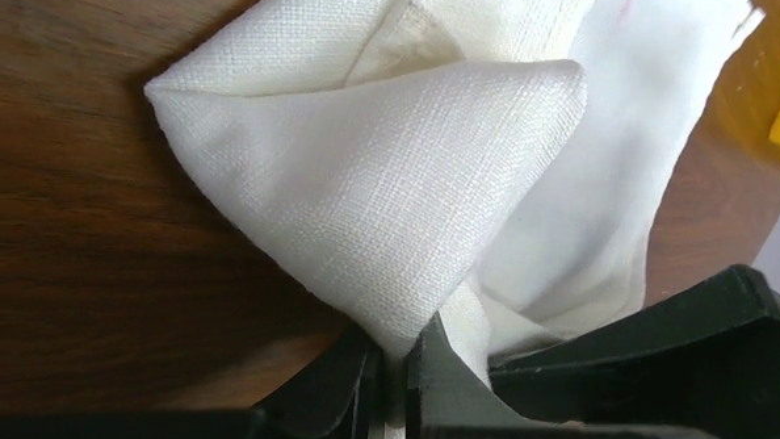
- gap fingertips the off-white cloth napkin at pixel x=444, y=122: 6.4 cm
